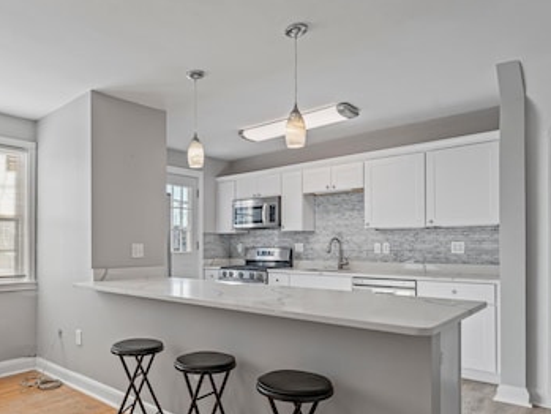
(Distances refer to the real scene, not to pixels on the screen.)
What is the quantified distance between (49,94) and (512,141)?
3.70 meters

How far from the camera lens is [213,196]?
6364 millimetres

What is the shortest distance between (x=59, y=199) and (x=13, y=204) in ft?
2.00

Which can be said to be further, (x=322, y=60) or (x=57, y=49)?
(x=322, y=60)

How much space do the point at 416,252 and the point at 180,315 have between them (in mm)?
3254

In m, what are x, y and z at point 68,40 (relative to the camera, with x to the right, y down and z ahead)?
(-1.31, -1.05, 2.64)

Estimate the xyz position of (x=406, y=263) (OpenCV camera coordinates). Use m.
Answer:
(1.41, 0.67, 5.26)

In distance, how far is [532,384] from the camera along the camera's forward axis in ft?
12.1

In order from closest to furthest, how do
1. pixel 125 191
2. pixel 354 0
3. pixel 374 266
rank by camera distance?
pixel 354 0 < pixel 125 191 < pixel 374 266

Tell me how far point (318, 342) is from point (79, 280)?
7.50 ft

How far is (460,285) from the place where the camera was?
436 centimetres

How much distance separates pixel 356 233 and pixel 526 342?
2.25m

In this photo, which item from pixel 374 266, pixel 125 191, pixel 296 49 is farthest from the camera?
pixel 374 266

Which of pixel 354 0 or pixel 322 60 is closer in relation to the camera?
pixel 354 0

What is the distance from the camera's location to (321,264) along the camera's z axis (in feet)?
19.2

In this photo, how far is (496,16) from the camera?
2.93 metres

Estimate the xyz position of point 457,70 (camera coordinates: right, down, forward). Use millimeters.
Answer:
(1299, -997, 3750)

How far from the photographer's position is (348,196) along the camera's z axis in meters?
5.69

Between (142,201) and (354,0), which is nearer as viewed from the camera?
(354,0)

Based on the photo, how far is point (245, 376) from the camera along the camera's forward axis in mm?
2400

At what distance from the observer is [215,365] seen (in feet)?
7.07

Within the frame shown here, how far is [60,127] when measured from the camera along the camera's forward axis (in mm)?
3789

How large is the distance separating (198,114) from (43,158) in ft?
5.25
